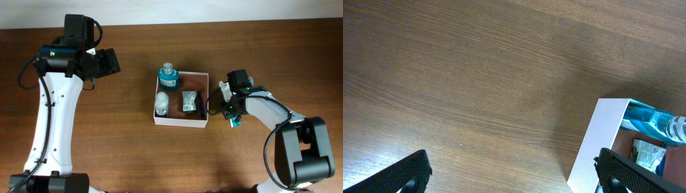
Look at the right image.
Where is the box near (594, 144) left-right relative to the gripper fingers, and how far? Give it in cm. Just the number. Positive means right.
14.5
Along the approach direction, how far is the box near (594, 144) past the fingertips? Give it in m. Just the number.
0.173
